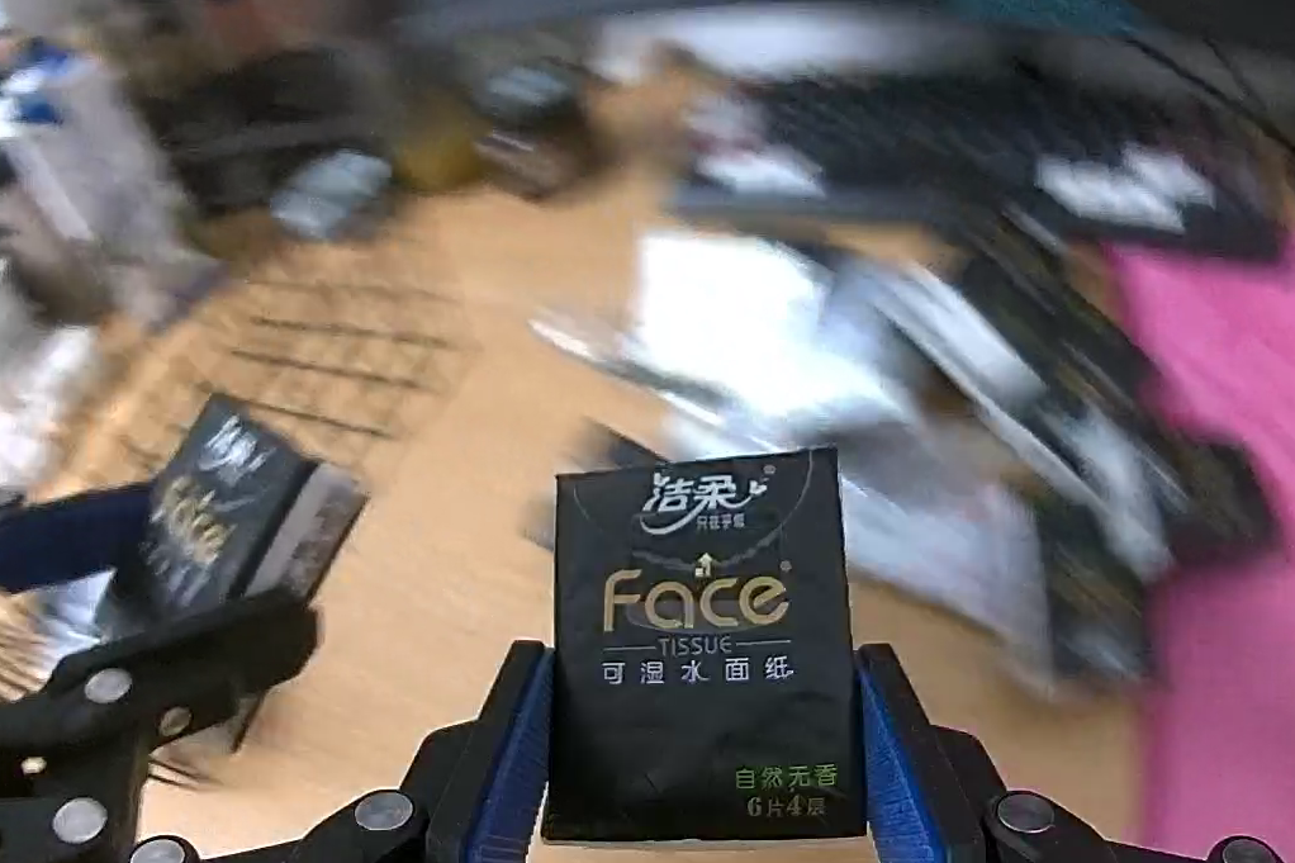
The black packet at [706, 676] — how wide is it in reality (meters)?
Looks like 0.044 metres.
What distance separates the black packet at [706, 676] from the camera (meters)?
Its depth is about 0.110 metres.
